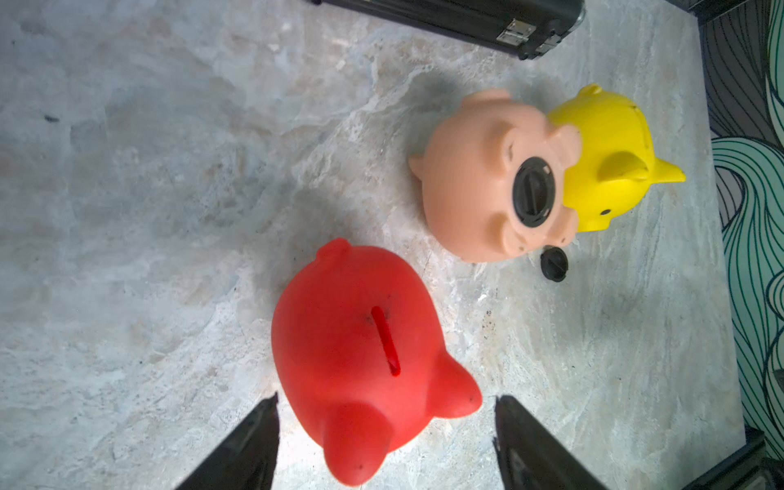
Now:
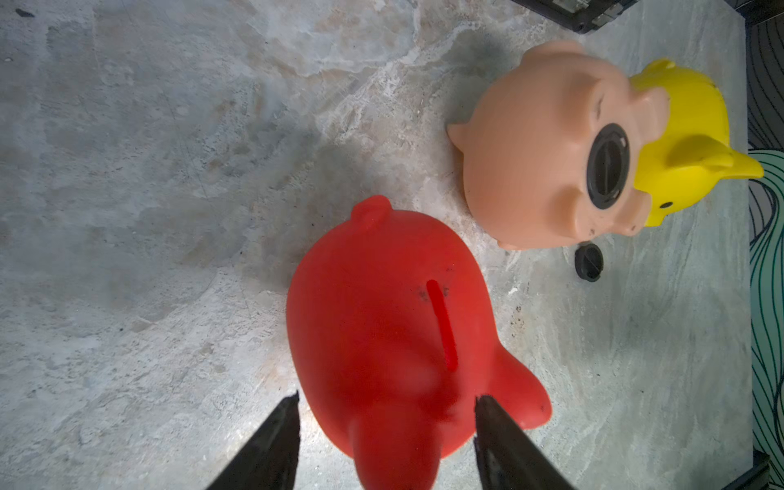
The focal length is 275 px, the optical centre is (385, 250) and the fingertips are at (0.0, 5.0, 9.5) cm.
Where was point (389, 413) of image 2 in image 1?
[346, 410]
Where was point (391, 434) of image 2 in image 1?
[347, 426]
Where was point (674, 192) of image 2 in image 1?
[611, 200]
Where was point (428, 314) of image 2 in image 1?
[373, 334]
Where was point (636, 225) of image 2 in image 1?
[566, 237]
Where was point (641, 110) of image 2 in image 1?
[556, 144]
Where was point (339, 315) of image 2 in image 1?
[308, 338]
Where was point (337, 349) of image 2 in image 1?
[307, 365]
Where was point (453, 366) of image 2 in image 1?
[396, 372]
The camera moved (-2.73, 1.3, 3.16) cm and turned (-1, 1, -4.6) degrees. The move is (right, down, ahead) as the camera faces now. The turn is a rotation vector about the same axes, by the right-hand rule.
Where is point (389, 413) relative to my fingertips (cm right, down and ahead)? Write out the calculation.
Match in image 1: (346, 410)
Lens distortion: small
Without the rotation = (346, 410) rotated by (1, -1, 4.6) degrees = (329, 400)
Disparity in x = 329 - 389 = -60 px
Pixels from centre = 329 - 385 = -56 px
Depth = (focal length · move right - pixels from centre · move ahead) / disparity = (275 · (-2.73) - (-56) · 3.16) / (-60) = (-750.75 - (-176.96)) / (-60) = -573.79 / (-60) = 9.6 cm
Right of the camera ≈ 0.1 cm
Down from the camera ≈ 5.3 cm
Offset = (right, down, depth) - fingertips = (0.1, 5.3, 9.6) - (0.0, 5.0, 9.5) = (0.1, 0.3, 0.1) cm
Would the fingertips close on that exact spot? yes
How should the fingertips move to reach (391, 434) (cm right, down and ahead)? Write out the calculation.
Match in image 1: (347, 426)
Lens distortion: small
Without the rotation = (347, 426) rotated by (1, -1, 4.6) degrees = (329, 416)
Disparity in x = 329 - 391 = -62 px
Pixels from centre = 329 - 385 = -56 px
Depth = (focal length · move right - pixels from centre · move ahead) / disparity = (275 · (-2.73) - (-56) · 3.16) / (-62) = (-750.75 - (-176.96)) / (-62) = -573.79 / (-62) = 9.3 cm
Right of the camera ≈ 0.2 cm
Down from the camera ≈ 5.8 cm
Offset = (right, down, depth) - fingertips = (0.2, 5.8, 9.3) - (0.0, 5.0, 9.5) = (0.2, 0.8, -0.2) cm
Would the fingertips close on that exact spot? yes
